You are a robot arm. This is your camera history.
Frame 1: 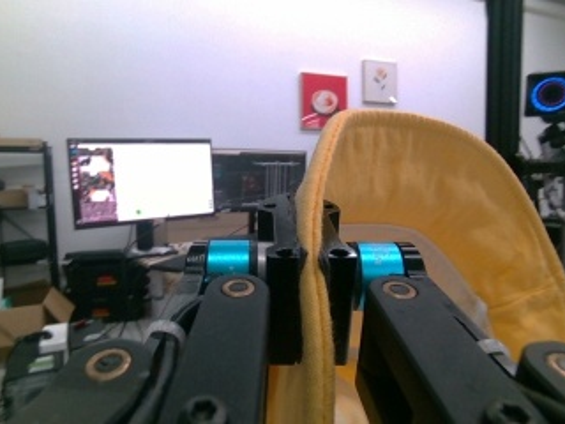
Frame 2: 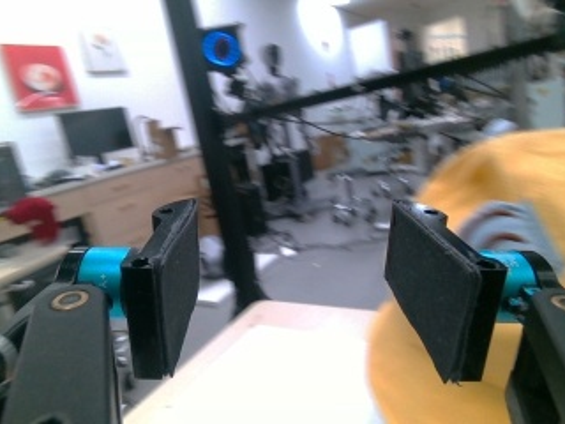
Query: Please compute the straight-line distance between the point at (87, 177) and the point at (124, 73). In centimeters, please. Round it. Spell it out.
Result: One hundred thirty-six centimetres.
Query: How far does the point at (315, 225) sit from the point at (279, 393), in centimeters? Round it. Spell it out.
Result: Three hundred eleven centimetres.
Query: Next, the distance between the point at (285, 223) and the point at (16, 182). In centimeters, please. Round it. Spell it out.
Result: Two hundred forty-eight centimetres.
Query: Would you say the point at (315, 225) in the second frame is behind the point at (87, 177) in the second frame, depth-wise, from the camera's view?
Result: Yes.
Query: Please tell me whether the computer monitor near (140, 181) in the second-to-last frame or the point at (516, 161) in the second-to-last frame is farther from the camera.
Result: The computer monitor near (140, 181) in the second-to-last frame.
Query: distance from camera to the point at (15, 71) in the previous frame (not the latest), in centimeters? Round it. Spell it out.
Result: Two hundred fifty-three centimetres.
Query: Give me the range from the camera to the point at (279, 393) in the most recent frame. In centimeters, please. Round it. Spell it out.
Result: Forty-six centimetres.
